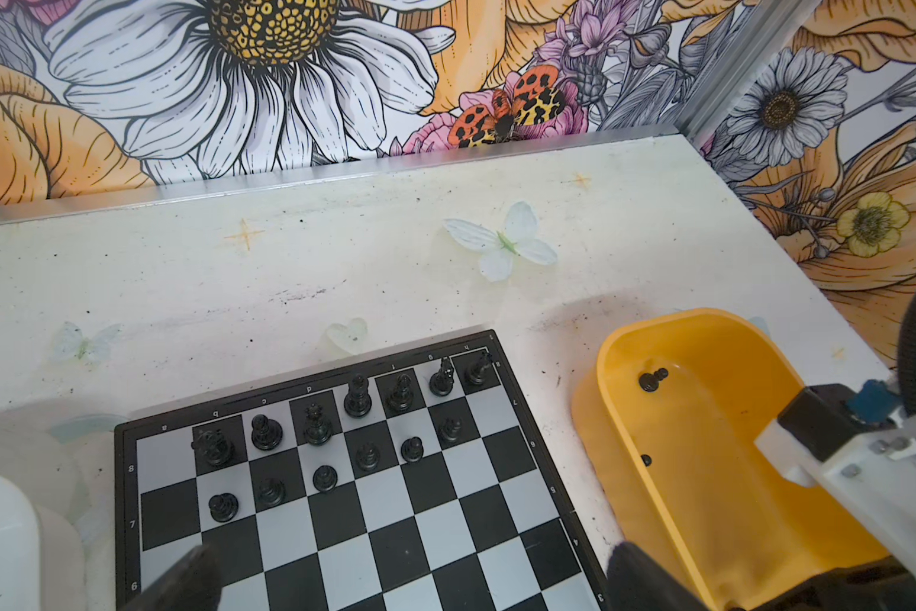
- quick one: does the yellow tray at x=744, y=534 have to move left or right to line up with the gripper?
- left
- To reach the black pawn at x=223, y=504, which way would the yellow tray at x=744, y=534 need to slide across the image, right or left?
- left
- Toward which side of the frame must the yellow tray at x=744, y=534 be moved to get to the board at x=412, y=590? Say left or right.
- left
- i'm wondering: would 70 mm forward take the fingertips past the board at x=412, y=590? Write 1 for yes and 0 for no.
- 0
